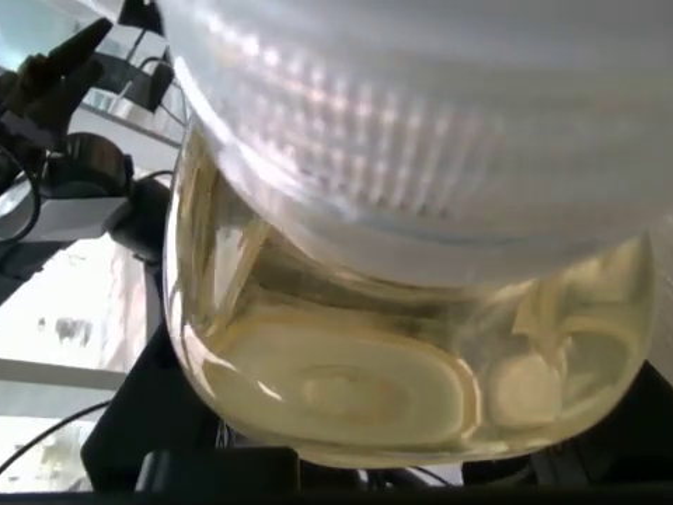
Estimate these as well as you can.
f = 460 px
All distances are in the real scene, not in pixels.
What is the Euclidean distance between the spot at (31, 129) and the spot at (20, 277)? No need to be exact.

14 centimetres or so.

Give me the range from the camera to the spot at (31, 129). No need to be exact.

The spot at (31, 129) sits about 32 centimetres away.

Is distance camera to the spot at (16, 223) smaller than 80 centimetres? True or false?

true

Give me the depth of the spot at (24, 232). No need to be exact.

I'd say 34 centimetres.

Check whether the distance from the camera to the spot at (94, 198) is below 20 centimetres. True or false?

false

